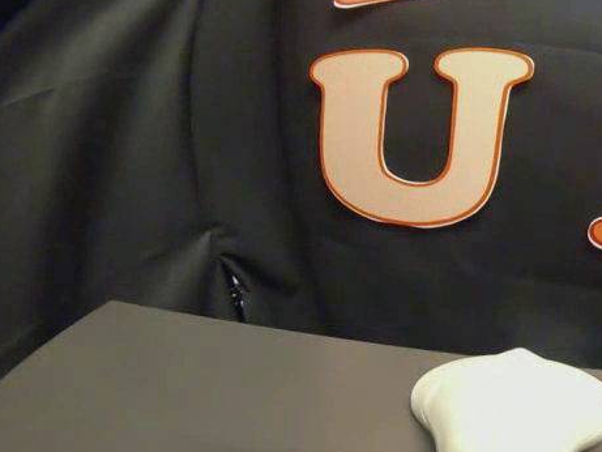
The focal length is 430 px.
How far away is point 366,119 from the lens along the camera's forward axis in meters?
0.692

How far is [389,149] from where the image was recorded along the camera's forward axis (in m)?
0.681

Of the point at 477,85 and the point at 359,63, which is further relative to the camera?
the point at 359,63

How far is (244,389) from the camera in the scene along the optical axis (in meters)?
0.255

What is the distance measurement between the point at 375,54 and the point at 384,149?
190 millimetres

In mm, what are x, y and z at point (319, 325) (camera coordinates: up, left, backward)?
(-233, -34, -871)

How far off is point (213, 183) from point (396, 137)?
1.252 ft

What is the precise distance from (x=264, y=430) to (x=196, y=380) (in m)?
0.080

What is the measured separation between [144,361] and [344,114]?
54.7 centimetres

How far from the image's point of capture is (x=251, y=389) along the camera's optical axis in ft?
0.838

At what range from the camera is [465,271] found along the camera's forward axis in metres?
0.648

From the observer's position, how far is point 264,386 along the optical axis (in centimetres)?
25.7

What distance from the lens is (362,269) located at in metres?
0.764

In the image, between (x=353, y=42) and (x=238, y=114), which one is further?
(x=238, y=114)

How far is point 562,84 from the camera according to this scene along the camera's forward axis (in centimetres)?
50.6

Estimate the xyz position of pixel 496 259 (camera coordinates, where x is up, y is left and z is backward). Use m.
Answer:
(-0.055, -0.301, -0.610)

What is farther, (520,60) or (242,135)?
(242,135)

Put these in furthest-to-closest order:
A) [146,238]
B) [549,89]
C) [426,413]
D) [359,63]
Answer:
[146,238] > [359,63] > [549,89] > [426,413]

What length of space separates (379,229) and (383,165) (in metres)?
0.124

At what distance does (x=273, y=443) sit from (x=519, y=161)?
54.6cm

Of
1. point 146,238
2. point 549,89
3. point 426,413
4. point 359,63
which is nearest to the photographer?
point 426,413

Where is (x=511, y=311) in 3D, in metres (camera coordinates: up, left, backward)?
(-0.154, -0.335, -0.611)

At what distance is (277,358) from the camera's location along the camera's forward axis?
29.0 cm
